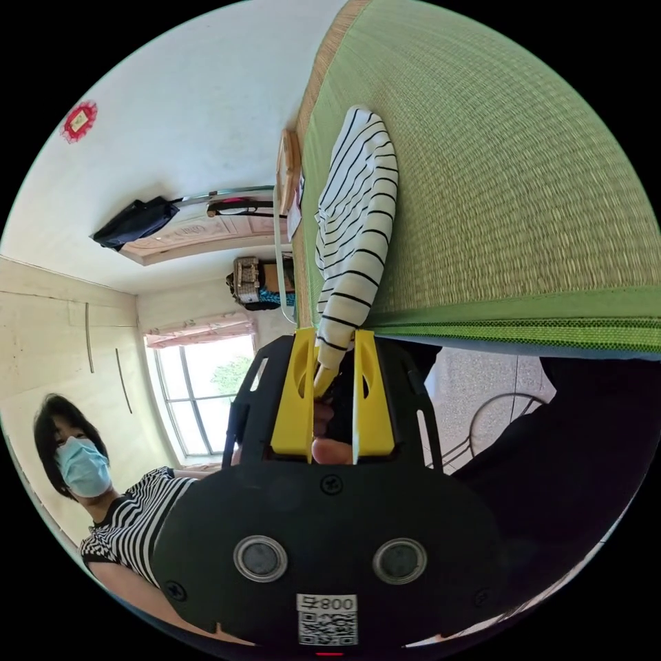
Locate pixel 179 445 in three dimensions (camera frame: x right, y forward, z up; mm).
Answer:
(-3088, 2741, -2179)

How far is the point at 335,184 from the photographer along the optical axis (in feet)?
0.974

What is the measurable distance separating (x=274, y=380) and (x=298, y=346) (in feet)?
0.080

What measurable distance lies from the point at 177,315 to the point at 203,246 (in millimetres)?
1524

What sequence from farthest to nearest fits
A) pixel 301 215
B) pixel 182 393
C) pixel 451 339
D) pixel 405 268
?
pixel 182 393 > pixel 301 215 > pixel 405 268 > pixel 451 339

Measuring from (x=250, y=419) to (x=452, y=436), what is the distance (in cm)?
100.3

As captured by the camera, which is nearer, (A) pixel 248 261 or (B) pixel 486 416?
(B) pixel 486 416

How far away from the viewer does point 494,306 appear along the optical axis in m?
0.105

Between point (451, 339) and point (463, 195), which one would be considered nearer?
point (463, 195)

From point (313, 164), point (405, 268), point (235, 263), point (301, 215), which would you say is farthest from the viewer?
point (235, 263)

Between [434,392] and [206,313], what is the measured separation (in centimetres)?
318.8

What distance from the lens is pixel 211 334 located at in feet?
8.817

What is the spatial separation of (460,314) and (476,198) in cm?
9.2

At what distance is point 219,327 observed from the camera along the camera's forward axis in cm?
270.7

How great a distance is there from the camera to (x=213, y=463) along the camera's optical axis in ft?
9.076

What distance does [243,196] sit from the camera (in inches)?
41.62

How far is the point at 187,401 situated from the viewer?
282.1 centimetres

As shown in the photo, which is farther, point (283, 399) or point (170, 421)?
point (170, 421)

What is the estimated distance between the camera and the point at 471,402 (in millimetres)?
643

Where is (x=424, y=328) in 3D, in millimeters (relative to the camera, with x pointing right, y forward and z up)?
(90, 181, 7)

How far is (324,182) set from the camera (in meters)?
0.417

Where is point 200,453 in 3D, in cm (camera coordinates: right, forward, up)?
(-275.1, 295.9, -241.0)

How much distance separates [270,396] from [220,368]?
346.4cm
